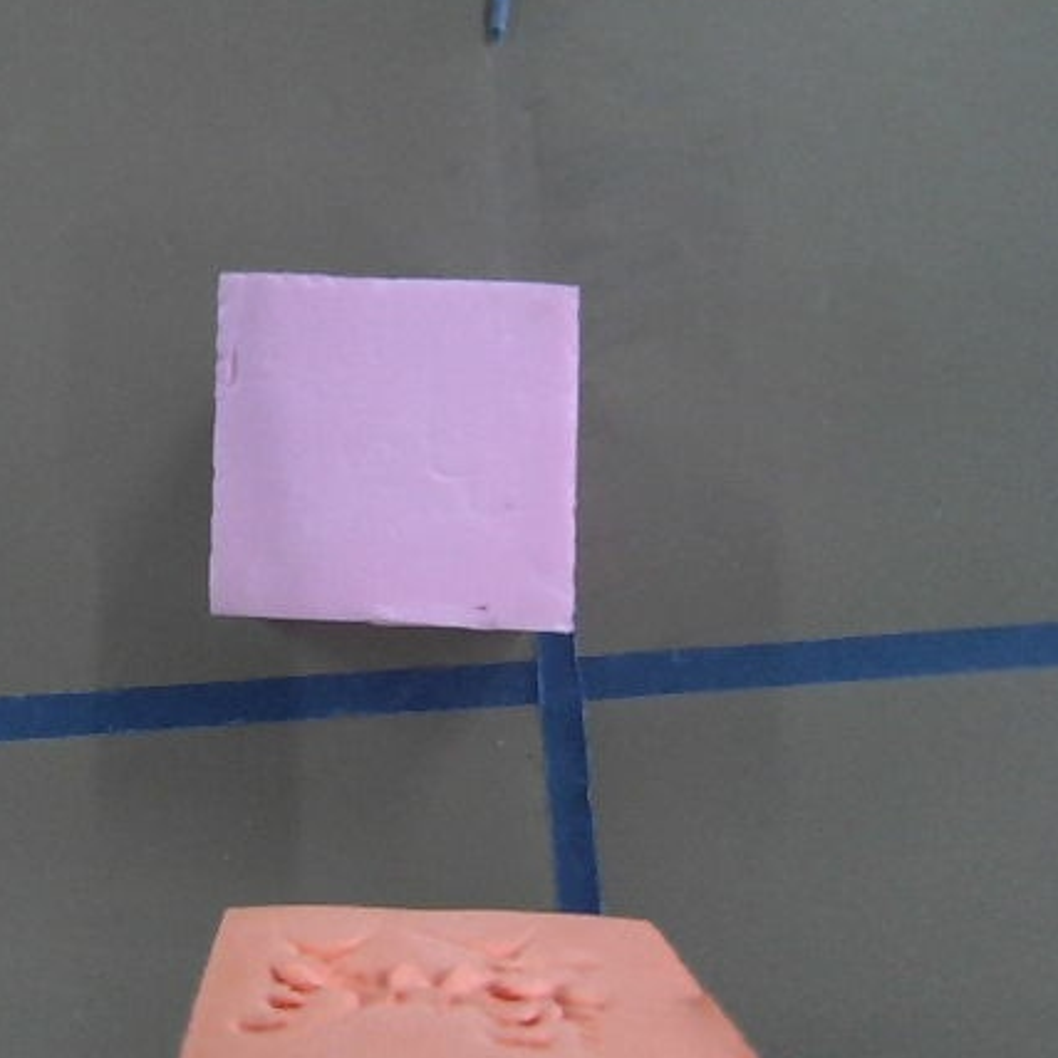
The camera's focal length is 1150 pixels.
(1) How much jaw opening does the pink block at (397, 415) require?
A) 0.060m
B) 0.035m
Solution: A
(2) Can you tell how far the pink block at (397, 415) is from the camera?
A) 0.195m
B) 0.869m
C) 1.834m
D) 0.411m
Solution: A
